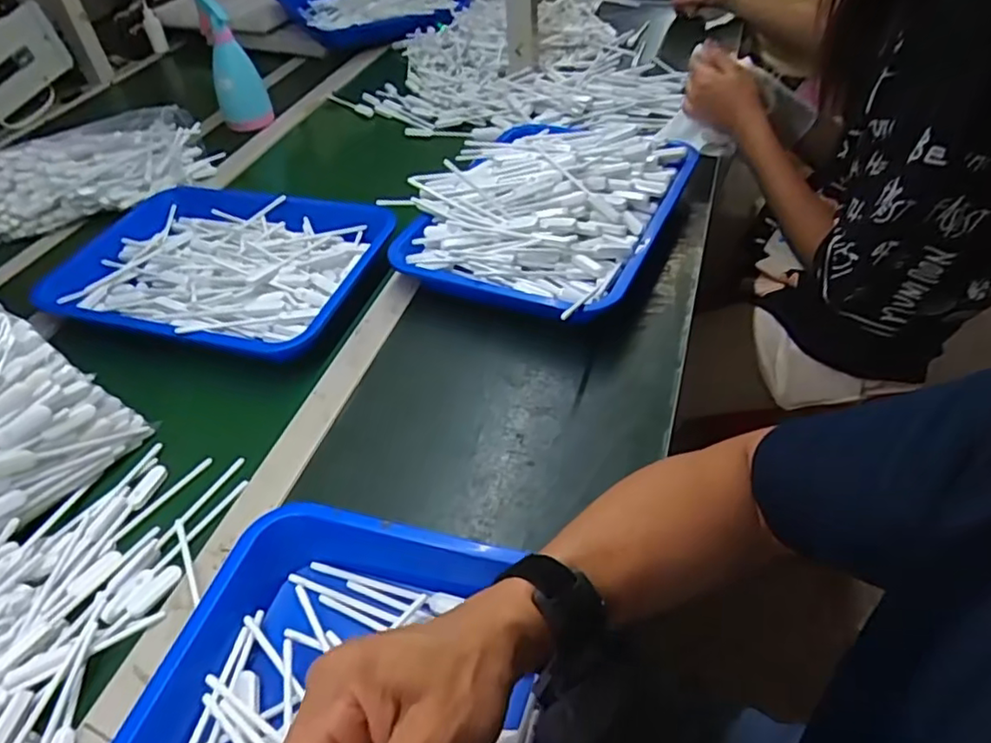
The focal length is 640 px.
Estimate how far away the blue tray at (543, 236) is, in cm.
77.0
